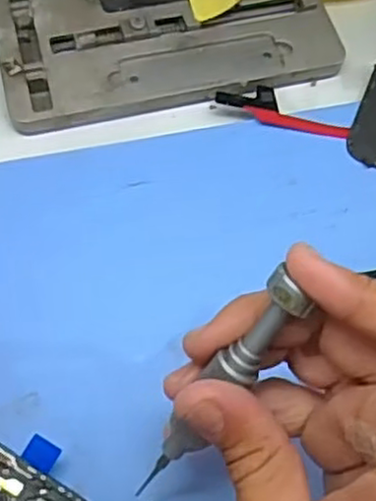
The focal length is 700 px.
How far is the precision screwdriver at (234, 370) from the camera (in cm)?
24.2
